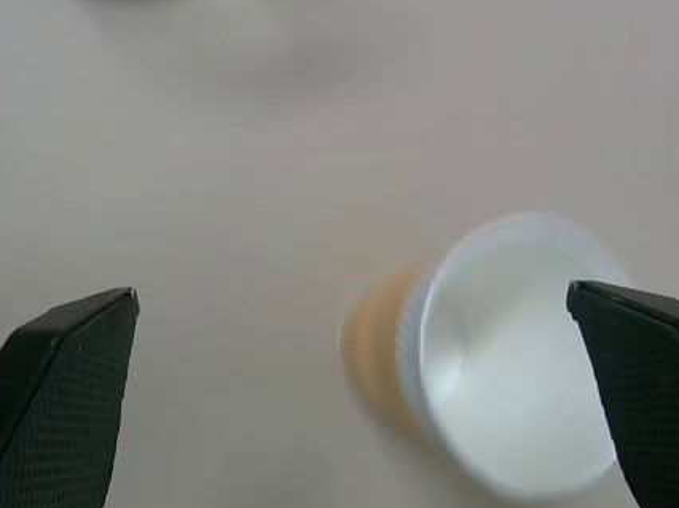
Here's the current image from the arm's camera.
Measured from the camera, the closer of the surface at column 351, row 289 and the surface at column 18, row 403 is the surface at column 18, row 403.
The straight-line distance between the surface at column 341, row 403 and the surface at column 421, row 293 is 8.1 centimeters.
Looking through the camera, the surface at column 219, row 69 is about 22.4 centimeters away.
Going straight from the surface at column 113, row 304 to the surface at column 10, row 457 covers 3.4 centimeters.
